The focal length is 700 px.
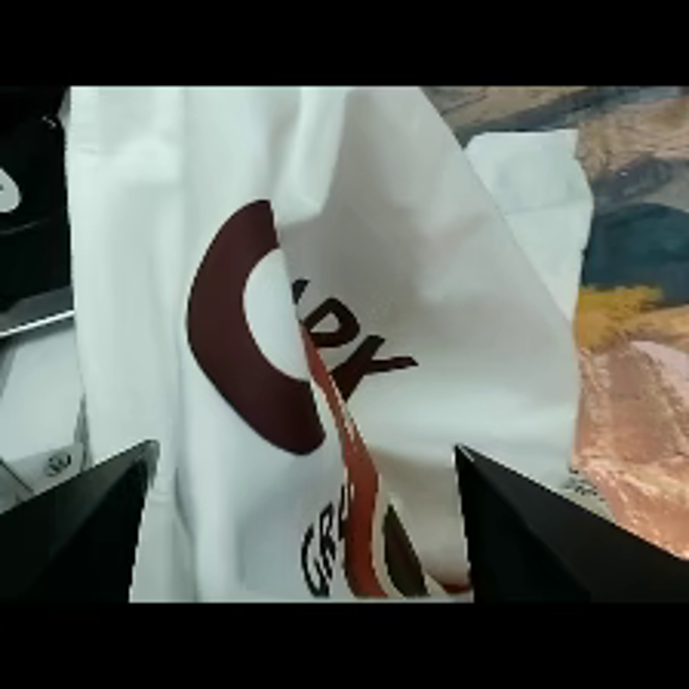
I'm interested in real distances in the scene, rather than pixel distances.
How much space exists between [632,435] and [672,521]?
0.06 metres

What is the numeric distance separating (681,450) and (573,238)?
0.614ft

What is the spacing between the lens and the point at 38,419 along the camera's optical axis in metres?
0.59

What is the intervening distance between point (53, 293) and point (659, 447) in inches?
20.69

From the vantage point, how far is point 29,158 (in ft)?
1.88

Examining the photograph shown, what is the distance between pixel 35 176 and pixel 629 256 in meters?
0.46

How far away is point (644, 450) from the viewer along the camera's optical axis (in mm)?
385

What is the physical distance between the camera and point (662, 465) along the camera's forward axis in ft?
1.23

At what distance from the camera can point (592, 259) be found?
0.49 metres

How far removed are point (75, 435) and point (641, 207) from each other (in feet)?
1.51

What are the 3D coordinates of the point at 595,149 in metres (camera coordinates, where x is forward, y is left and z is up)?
(0.574, -0.240, 0.190)

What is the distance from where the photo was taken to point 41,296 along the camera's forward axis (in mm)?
671

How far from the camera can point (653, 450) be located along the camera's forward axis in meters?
0.38

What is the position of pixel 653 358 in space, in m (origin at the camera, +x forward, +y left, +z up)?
(0.424, -0.212, 0.015)

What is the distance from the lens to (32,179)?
0.58m

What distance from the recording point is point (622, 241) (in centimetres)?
49.7

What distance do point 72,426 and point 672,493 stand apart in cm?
42.8

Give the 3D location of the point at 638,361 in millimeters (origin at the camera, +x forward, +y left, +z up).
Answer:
(426, -204, 13)
